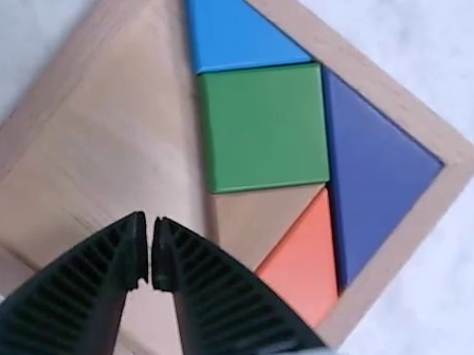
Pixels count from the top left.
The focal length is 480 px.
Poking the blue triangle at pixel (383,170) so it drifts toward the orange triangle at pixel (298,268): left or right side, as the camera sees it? right
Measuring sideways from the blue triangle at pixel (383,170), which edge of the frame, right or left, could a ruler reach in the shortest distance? right
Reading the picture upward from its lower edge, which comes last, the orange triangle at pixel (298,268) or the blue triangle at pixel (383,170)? the blue triangle
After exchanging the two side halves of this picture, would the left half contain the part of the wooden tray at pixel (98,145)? no
